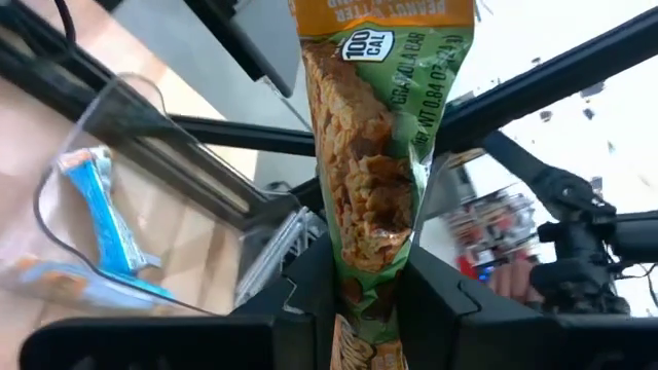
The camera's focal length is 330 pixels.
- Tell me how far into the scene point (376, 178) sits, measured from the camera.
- 7.2 centimetres
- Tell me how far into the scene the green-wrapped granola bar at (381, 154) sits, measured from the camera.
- 7.0 centimetres
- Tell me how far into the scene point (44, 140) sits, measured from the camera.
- 29.7 centimetres
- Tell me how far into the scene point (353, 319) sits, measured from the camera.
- 8.6 centimetres
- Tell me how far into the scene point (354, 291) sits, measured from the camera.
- 8.2 centimetres
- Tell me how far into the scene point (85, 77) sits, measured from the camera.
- 33.6 centimetres
